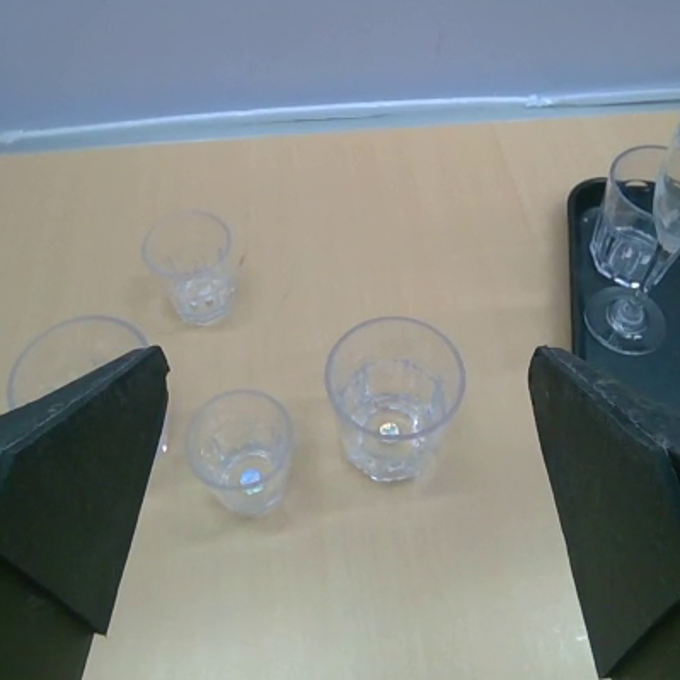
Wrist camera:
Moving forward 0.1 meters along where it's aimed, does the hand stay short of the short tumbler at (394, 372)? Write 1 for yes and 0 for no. 1
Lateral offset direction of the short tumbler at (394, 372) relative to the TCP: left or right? It's right for the short tumbler at (394, 372).
